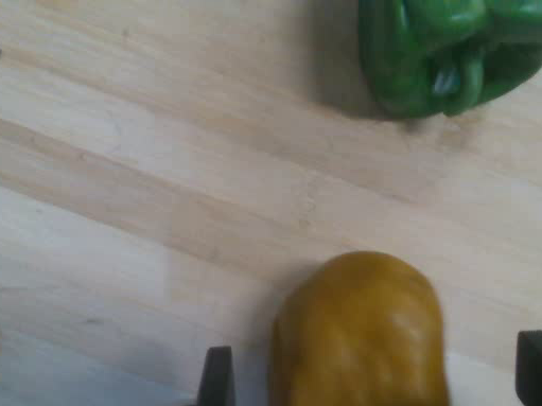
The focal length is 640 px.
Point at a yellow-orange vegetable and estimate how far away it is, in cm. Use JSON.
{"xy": [362, 354], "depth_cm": 18.5}
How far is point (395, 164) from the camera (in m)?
0.247
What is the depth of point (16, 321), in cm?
23.4
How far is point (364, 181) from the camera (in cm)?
24.6
